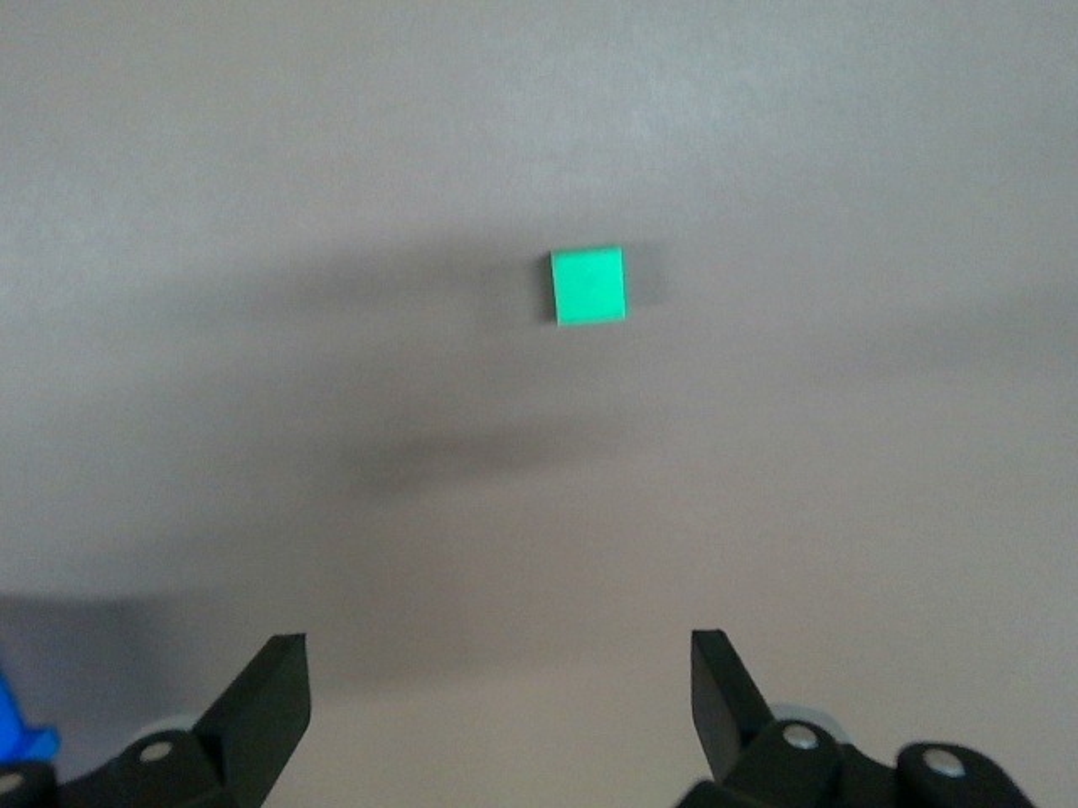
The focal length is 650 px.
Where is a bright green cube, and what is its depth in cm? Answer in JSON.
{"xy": [590, 278], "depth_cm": 33.8}
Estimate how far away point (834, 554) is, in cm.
41.5
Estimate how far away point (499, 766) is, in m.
0.477
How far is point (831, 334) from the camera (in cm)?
36.8
